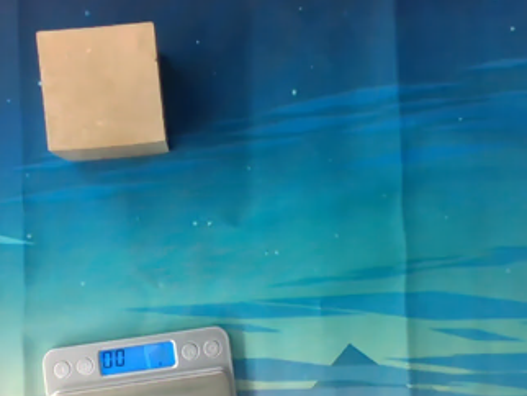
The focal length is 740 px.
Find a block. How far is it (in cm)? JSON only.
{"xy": [105, 90], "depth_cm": 36.9}
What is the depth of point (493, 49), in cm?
43.1
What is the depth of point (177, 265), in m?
0.427
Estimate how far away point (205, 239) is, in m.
0.428
